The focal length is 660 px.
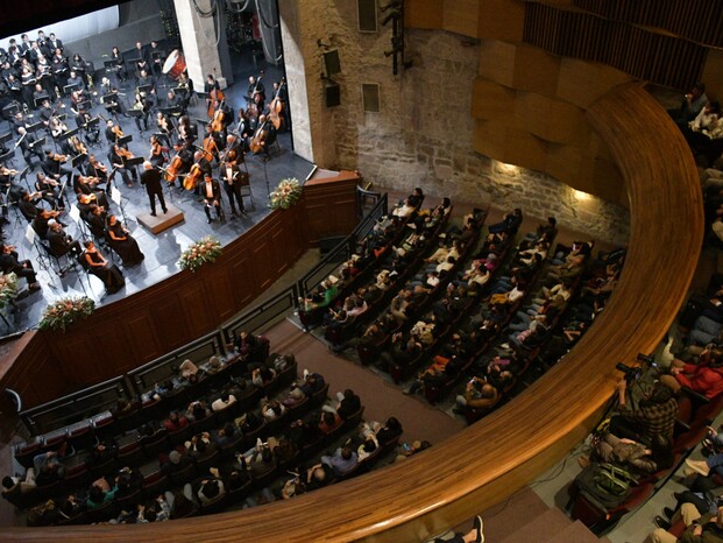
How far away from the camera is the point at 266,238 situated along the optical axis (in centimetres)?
1419

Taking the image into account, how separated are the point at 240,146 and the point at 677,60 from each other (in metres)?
8.88

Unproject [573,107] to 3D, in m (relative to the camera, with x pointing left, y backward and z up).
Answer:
(-3.94, -12.24, 3.04)

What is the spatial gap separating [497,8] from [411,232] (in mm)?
4542

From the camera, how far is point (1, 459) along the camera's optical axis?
1054cm

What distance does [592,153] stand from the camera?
12.3 m

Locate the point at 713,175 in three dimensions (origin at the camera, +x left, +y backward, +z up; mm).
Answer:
(-4970, -9308, 1358)

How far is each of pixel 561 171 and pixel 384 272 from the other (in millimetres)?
4153

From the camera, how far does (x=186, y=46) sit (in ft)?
61.4

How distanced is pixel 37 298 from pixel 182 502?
603 cm

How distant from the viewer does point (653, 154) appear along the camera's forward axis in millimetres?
9145

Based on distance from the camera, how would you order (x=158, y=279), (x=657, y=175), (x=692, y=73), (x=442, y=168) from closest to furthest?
(x=657, y=175) → (x=692, y=73) → (x=158, y=279) → (x=442, y=168)

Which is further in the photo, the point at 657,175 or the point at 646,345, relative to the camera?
the point at 657,175

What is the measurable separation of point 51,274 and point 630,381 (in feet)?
36.9

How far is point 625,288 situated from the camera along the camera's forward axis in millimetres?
7134

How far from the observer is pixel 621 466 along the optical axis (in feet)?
19.5

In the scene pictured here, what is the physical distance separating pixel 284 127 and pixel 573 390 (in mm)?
12607

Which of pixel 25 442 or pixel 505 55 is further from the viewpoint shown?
pixel 505 55

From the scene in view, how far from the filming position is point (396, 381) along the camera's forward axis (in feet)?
35.4

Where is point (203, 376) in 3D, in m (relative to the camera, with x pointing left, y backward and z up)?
(2.62, -10.89, -1.74)

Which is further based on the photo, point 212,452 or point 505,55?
point 505,55

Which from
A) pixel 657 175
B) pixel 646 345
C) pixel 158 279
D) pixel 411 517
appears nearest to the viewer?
pixel 411 517

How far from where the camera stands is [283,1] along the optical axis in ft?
46.8
